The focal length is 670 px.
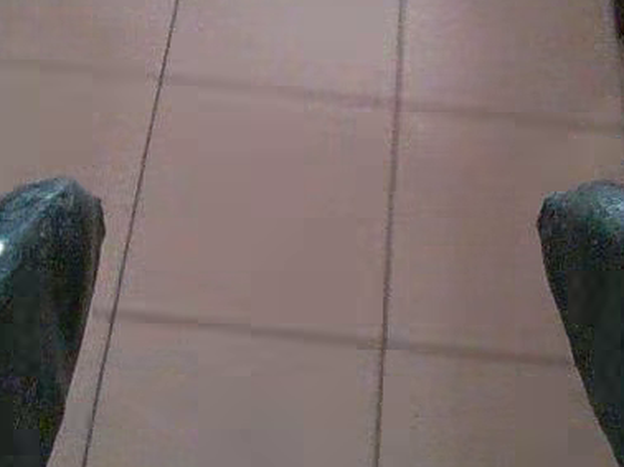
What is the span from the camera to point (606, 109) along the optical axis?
83.8 centimetres

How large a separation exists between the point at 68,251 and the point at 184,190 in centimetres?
70.9

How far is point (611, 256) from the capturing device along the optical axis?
8.2 cm

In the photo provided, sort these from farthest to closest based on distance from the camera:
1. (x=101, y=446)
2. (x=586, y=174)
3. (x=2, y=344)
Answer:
(x=586, y=174), (x=101, y=446), (x=2, y=344)

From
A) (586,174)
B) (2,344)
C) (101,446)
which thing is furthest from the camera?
(586,174)

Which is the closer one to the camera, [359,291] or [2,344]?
[2,344]

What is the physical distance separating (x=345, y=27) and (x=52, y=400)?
826 millimetres

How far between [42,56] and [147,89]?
5.55 inches

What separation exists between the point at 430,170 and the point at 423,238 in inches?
3.43

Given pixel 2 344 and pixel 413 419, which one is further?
pixel 413 419

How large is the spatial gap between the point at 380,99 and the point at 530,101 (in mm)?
190

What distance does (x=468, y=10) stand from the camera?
0.867m

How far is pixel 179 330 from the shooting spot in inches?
28.62

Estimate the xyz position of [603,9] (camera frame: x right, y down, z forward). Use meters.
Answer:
(0.388, -0.299, 0.875)

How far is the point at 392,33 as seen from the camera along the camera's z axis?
856 mm

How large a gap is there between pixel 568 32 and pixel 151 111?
549 millimetres

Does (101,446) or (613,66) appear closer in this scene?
(101,446)

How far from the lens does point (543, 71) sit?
848mm

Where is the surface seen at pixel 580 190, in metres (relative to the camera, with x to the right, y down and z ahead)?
(0.038, -0.006, 0.095)

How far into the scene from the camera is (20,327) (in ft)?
0.242

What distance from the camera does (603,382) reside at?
0.281 ft

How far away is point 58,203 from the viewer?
0.282ft

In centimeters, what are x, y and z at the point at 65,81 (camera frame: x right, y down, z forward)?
(-30.6, -18.8, 81.4)
